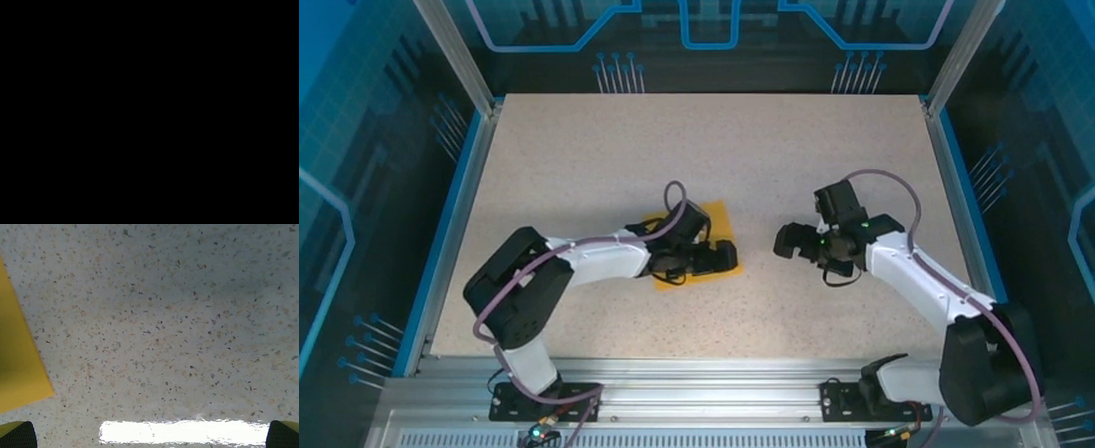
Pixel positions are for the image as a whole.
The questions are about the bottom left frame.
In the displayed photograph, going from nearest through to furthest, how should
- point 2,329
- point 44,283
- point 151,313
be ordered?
1. point 151,313
2. point 44,283
3. point 2,329

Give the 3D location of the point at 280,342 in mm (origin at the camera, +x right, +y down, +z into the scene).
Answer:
(77, 4, 142)

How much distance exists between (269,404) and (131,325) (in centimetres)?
10.2

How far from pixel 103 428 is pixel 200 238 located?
153 millimetres

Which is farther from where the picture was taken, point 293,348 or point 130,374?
point 130,374

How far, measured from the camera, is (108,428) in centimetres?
18.7

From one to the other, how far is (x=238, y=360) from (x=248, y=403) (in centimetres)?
2.8

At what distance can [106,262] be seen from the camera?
0.561 feet

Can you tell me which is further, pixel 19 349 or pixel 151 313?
pixel 19 349

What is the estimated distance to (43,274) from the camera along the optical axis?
0.622 feet

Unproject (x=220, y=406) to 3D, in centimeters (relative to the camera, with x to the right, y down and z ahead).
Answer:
(4.7, 4.6, 15.7)

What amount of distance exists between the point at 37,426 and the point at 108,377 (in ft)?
0.293

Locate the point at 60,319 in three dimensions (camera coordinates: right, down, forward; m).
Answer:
(-0.070, -0.013, 0.189)

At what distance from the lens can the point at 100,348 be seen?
181mm

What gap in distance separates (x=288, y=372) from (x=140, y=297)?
0.340 feet

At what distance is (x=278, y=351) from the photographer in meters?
0.143

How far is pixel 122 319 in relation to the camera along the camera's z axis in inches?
6.78

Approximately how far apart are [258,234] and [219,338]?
2.50 inches

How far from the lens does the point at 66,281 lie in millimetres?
183

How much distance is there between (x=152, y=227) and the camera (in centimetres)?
15.8

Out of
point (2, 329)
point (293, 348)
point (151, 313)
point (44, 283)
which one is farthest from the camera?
point (2, 329)

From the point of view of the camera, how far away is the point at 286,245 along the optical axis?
13.6 cm
